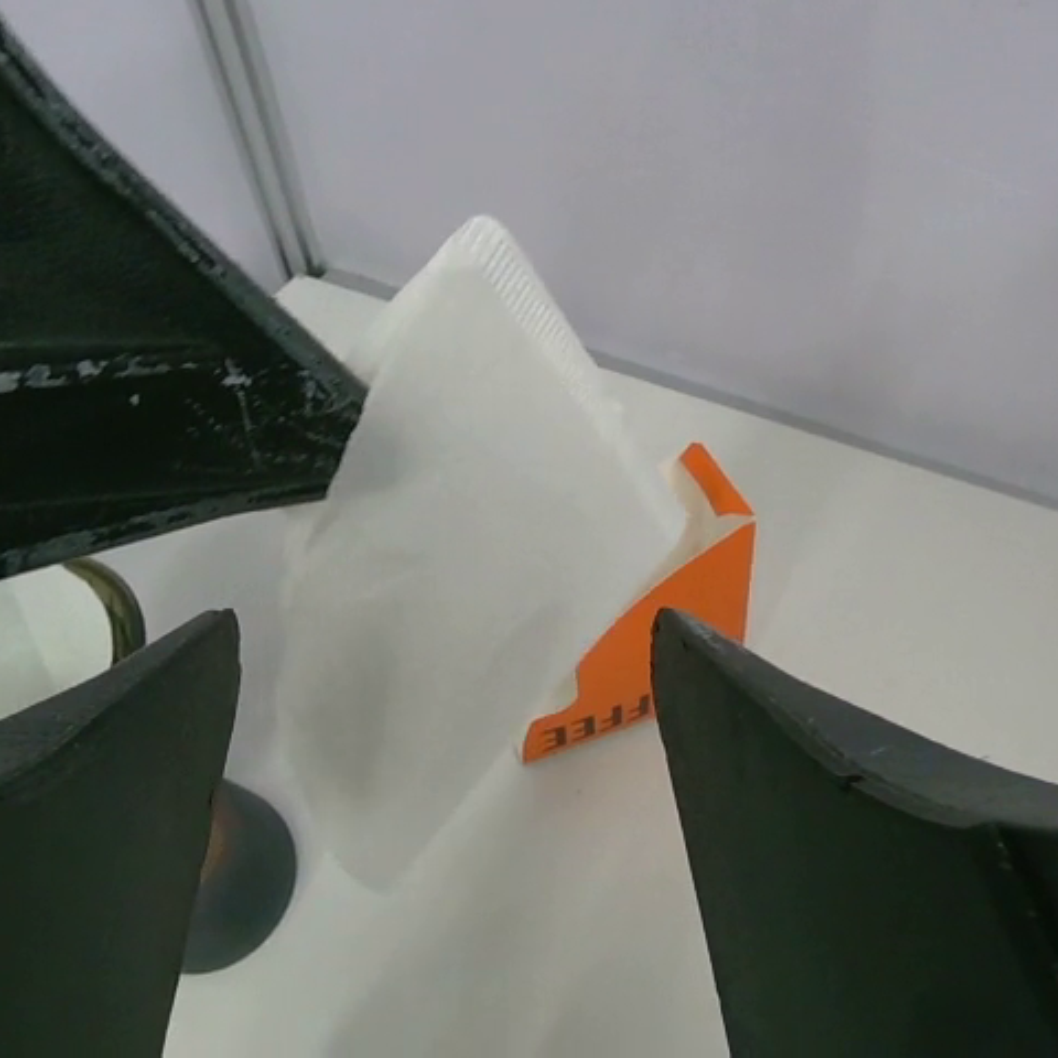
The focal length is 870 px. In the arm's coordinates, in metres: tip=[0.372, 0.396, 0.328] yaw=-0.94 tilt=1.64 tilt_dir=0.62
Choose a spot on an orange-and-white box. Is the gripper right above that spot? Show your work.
Orange-and-white box: at (706, 583)
Spot straight below the gripper: (444, 640)
Error right in the picture ≈ 0.086 m
Error up in the picture ≈ 0.158 m
Picture right, in the arm's axes = (cos(yaw), sin(yaw)) = (cos(-0.94), sin(-0.94)) = (0.590, -0.808)
Picture up, in the arm's axes = (-sin(yaw), cos(yaw)) = (0.808, 0.590)
Move = error right × picture right + error up × picture up = 0.086 × (0.590, -0.808) + 0.158 × (0.808, 0.590) = (0.178, 0.024) m
Goal = tip + move = (0.372, 0.396) + (0.178, 0.024) = (0.550, 0.420) m
Length of the move = √(0.178² + 0.024²) = 0.180 m
Lined up (within 0.02 m)? 0.180 ≥ 0.02, so no
